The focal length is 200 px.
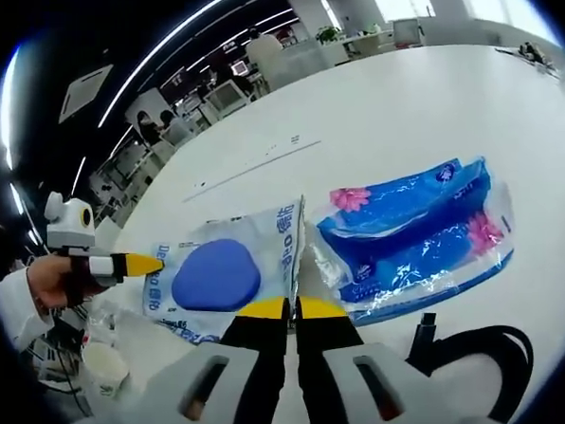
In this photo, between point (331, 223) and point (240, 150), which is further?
point (240, 150)

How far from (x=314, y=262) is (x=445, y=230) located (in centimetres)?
10.1

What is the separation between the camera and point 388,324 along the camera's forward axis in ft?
0.309

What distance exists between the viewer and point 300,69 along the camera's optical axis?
1.141 meters

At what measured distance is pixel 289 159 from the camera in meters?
0.273

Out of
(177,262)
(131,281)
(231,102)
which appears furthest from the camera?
(231,102)

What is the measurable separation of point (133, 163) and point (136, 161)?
0.098 metres

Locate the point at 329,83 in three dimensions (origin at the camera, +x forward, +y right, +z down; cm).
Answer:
(46.8, 13.0, -35.9)

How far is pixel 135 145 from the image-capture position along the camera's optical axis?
13.654ft

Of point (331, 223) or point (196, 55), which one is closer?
point (331, 223)

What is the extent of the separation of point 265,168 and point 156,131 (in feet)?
10.974

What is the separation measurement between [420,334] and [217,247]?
18.6cm

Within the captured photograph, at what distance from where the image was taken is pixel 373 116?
0.817 feet

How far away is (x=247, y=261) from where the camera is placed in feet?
0.539

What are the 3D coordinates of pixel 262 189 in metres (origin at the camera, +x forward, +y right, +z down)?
(0.256, -0.026, -0.029)

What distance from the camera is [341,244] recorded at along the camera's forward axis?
0.119 m

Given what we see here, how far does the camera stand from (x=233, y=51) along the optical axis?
2.277 m

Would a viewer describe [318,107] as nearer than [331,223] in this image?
No

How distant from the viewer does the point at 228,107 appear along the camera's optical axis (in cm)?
223.4

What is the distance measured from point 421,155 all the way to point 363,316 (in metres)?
0.163

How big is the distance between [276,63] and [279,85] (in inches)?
7.33

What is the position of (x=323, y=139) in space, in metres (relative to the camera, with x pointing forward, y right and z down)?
(0.266, 0.058, -0.102)

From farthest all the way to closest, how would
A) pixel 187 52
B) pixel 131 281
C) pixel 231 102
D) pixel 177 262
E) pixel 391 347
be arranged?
pixel 187 52
pixel 231 102
pixel 131 281
pixel 177 262
pixel 391 347
